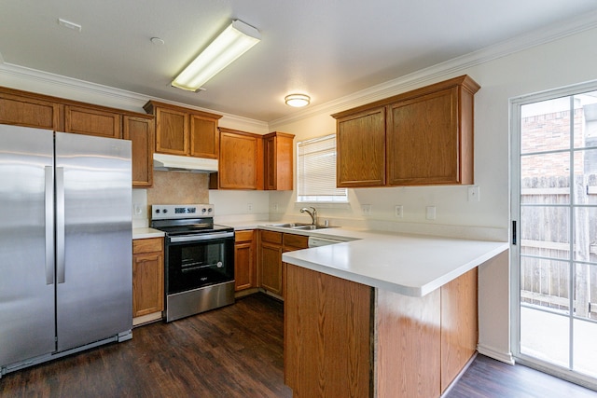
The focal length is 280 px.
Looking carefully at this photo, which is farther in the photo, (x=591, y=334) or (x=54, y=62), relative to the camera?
(x=54, y=62)

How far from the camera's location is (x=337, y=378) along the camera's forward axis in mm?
1412

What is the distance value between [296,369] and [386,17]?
2309mm

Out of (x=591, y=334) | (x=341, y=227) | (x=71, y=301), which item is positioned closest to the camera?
(x=591, y=334)

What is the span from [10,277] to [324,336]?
2303mm

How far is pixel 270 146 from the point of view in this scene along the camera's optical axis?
414cm

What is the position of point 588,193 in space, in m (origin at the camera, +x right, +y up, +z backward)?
(1.98, 0.04, -1.92)

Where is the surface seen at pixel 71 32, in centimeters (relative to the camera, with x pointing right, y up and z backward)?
(-166, 122, -205)

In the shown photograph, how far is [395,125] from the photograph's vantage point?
2547 mm

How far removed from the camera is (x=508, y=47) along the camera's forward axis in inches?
85.8

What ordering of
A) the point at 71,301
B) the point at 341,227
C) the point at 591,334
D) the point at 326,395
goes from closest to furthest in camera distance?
the point at 326,395
the point at 591,334
the point at 71,301
the point at 341,227

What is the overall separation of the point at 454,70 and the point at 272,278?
9.51 feet

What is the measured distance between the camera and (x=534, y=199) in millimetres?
2146

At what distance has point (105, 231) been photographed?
244cm

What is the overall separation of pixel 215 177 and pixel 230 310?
1.71m

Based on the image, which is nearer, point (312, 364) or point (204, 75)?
point (312, 364)

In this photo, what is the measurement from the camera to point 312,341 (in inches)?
60.7

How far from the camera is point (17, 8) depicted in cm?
179

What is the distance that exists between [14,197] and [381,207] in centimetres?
315

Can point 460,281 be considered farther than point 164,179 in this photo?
No

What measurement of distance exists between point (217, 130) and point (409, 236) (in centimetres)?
264

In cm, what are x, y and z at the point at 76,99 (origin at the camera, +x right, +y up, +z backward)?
(-233, 104, -295)

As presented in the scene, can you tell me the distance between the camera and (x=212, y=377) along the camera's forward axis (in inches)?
79.0
